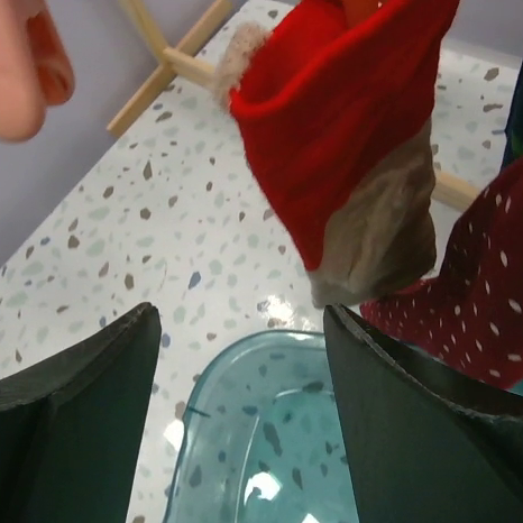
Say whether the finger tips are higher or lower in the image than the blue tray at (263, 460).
In the image, the finger tips appear higher than the blue tray at (263, 460).
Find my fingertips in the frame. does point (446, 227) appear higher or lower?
In the frame, point (446, 227) appears higher than the fingertips.
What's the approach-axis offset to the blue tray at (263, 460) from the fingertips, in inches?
Around 1.3 in forward.
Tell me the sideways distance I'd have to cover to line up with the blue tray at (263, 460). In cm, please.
1.9 cm right or so.
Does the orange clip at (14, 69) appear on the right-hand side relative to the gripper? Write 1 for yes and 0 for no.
0
